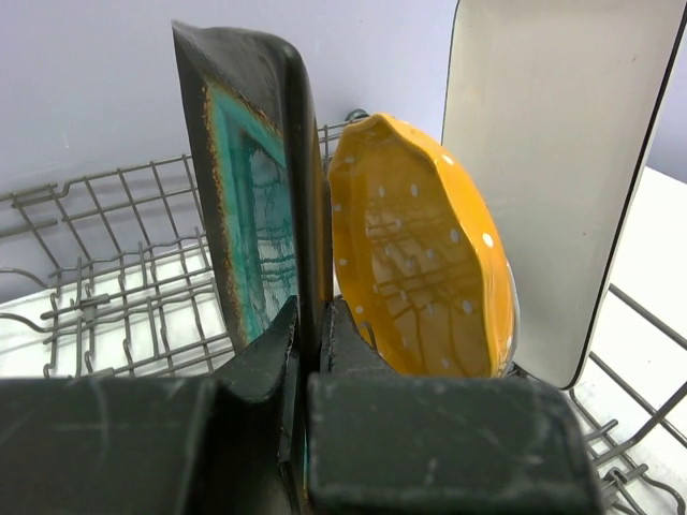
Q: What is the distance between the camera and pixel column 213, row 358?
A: 336 millimetres.
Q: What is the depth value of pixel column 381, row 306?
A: 321 millimetres.
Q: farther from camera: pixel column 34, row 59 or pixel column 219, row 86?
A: Pixel column 34, row 59.
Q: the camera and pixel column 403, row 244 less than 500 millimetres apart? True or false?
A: True.
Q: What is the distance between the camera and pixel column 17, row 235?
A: 377 millimetres.
